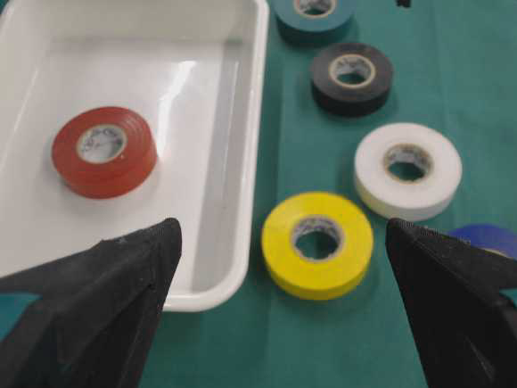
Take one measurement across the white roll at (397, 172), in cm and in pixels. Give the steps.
True size ≈ 7.6 cm
Edge pixels: (355, 172), (462, 172)
Apparent size = 462 - 355 = 107 px
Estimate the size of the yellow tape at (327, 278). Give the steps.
True size ≈ 7.3 cm
Edge pixels: (262, 246), (372, 246)
Apparent size = 372 - 262 = 110 px
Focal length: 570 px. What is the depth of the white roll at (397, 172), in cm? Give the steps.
Depth = focal length × true size / apparent size = 570 × 7.6 / 107 = 40.5 cm
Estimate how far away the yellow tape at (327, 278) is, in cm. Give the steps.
Depth = focal length × true size / apparent size = 570 × 7.3 / 110 = 37.8 cm
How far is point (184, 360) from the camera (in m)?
0.36
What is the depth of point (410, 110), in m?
0.46
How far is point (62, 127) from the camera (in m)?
0.43
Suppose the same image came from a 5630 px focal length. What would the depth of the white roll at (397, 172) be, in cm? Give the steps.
Depth = focal length × true size / apparent size = 5630 × 7.6 / 107 = 399.9 cm
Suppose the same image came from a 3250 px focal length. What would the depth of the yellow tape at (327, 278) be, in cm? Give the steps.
Depth = focal length × true size / apparent size = 3250 × 7.3 / 110 = 215.7 cm
